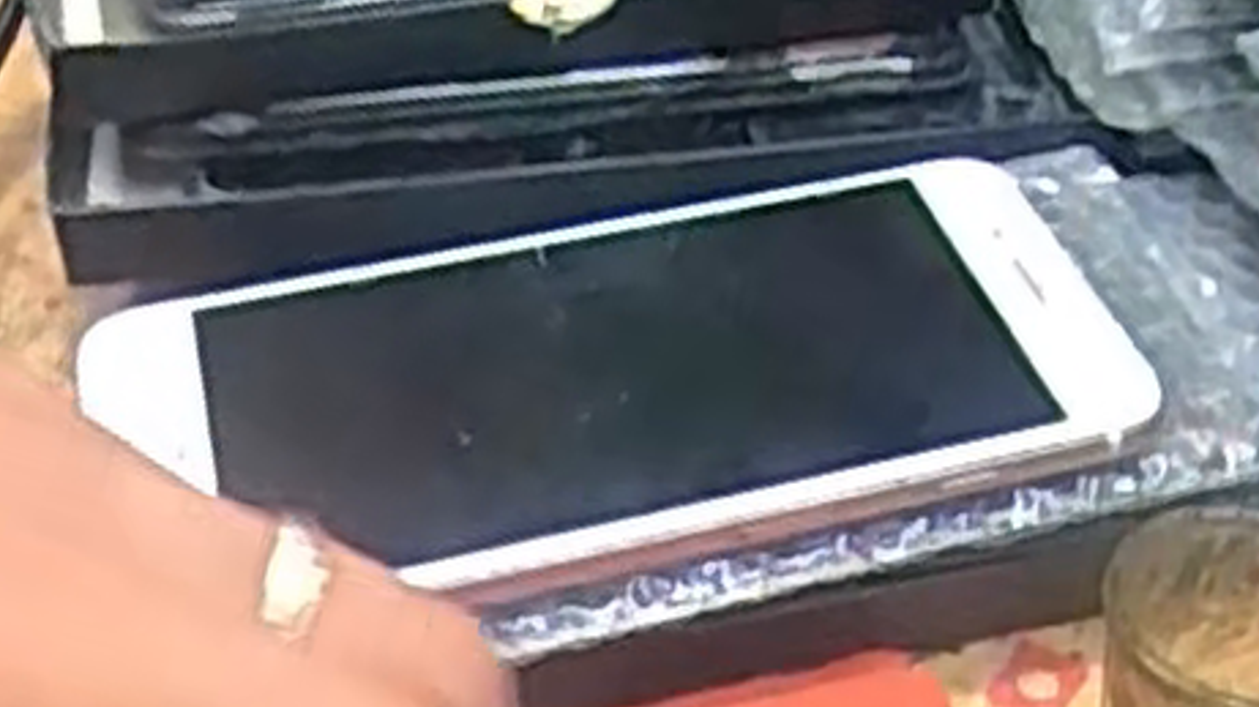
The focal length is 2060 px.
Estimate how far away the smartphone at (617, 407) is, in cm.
31.7
